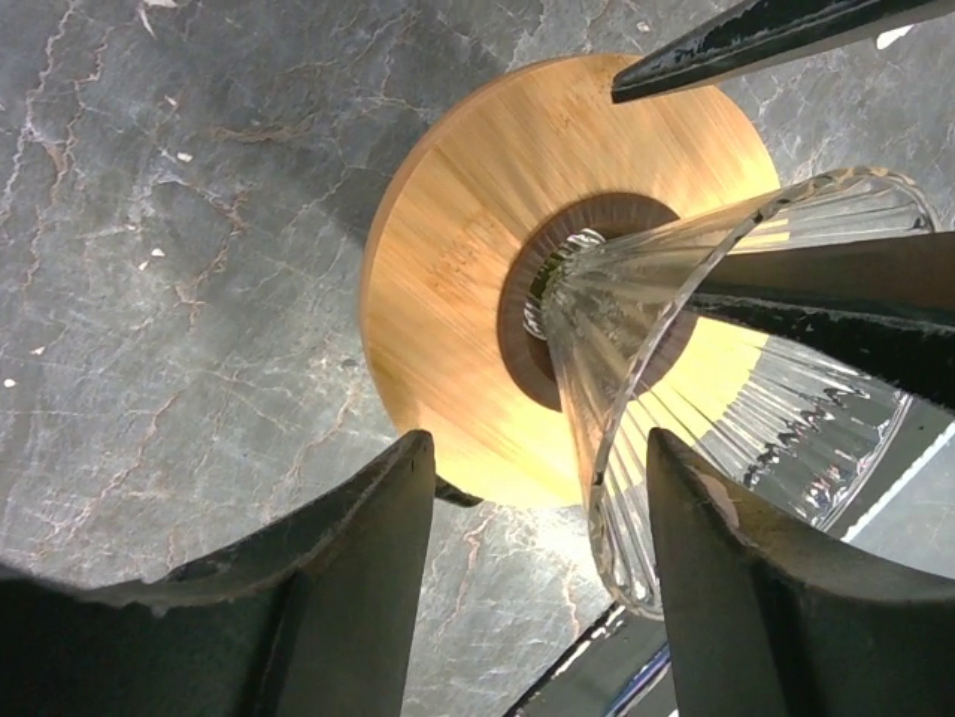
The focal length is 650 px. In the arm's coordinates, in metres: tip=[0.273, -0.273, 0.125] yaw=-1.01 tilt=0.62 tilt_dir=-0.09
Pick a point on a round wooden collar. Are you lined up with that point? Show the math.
Round wooden collar: at (542, 157)
Spot straight below the gripper: (513, 412)
Offset right in the picture ≈ 0.008 m
Offset up in the picture ≈ 0.061 m
Picture right, in the arm's axes = (cos(yaw), sin(yaw)) = (cos(-1.01), sin(-1.01)) = (0.532, -0.847)
Picture up, in the arm's axes = (-sin(yaw), cos(yaw)) = (0.847, 0.532)
Move = offset right × picture right + offset up × picture up = 0.008 × (0.532, -0.847) + 0.061 × (0.847, 0.532) = (0.056, 0.026) m
Goal = tip + move = (0.273, -0.273) + (0.056, 0.026) = (0.329, -0.247) m
Length of the move = √(0.056² + 0.026²) = 0.062 m
Lined up (within 0.02 m)? 0.062 ≥ 0.02, so no
